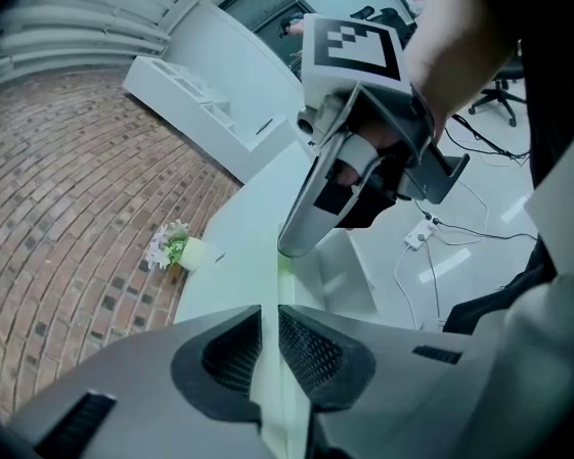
i need the depth for the white power strip at pixel (418, 236)
In cm, please. A rough figure will do.
Answer: The depth is 69 centimeters.
Is distance camera to the spot at pixel (384, 308) smaller than 100 centimeters? True or false?
Answer: True.
Looking at this photo, what's the depth of the spot at pixel (420, 224) in cm? A rough figure will do.
Answer: The depth is 71 centimeters.
Is the spot at pixel (218, 118) set back farther from the camera than the spot at pixel (306, 197)? True or false?
Answer: True.
Give me the depth of the spot at pixel (163, 278). In cm, please. A rough figure will do.
Answer: Roughly 48 centimeters.
Which one is more distant from the lens: the spot at pixel (243, 113) or the spot at pixel (363, 133)?
Answer: That's the spot at pixel (243, 113).
